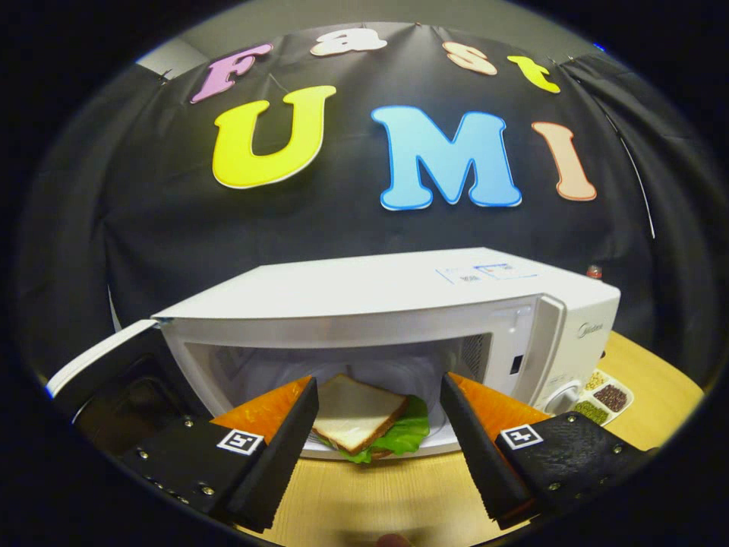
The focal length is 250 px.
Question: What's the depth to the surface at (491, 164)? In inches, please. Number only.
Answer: 18.6

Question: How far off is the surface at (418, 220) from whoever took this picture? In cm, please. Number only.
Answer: 49.6

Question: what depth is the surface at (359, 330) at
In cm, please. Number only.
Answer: 14.7

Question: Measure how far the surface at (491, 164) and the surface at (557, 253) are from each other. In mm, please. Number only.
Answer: 313

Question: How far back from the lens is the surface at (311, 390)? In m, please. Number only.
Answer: 0.133

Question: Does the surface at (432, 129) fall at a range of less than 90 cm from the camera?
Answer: yep

